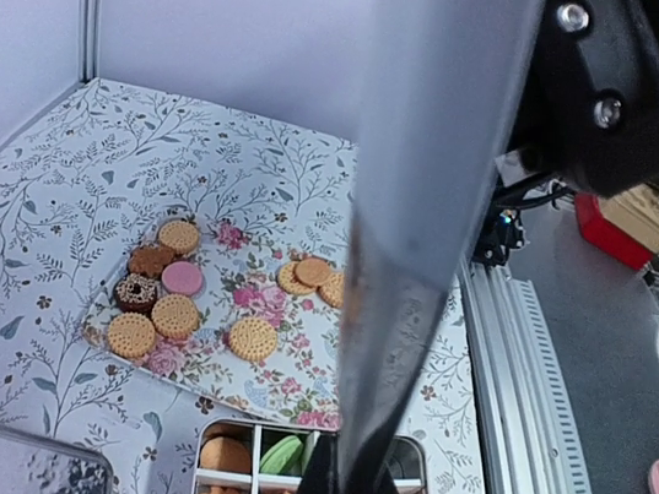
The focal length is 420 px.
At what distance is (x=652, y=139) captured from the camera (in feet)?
0.208

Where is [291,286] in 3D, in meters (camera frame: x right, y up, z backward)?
(-0.042, -0.043, -0.461)

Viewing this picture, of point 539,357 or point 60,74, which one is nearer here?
point 539,357

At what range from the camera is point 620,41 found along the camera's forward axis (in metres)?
0.061

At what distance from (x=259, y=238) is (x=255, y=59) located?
0.395 meters

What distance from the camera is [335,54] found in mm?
683

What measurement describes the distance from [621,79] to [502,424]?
0.433 metres

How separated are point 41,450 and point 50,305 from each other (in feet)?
0.500

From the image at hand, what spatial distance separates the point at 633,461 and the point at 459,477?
0.278 metres

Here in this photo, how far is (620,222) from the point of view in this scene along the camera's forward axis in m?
0.702

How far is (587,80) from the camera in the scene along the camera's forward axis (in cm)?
7.0

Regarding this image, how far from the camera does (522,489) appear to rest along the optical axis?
35.2cm

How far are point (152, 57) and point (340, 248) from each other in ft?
1.786

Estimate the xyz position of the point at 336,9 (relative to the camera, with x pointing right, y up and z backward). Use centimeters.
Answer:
(1.0, 40.1, -62.9)

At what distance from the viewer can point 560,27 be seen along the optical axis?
69 mm

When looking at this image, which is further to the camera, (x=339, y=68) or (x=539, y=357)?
(x=339, y=68)

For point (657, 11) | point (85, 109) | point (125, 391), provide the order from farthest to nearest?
point (85, 109)
point (125, 391)
point (657, 11)

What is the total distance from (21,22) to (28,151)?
20.8 cm

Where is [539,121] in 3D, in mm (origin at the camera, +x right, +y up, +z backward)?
(53, 32, -94)

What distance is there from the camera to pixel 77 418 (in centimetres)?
29.7

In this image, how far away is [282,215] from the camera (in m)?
0.557

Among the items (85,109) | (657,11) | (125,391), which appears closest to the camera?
(657,11)

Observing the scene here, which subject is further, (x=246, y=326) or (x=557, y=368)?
(x=557, y=368)
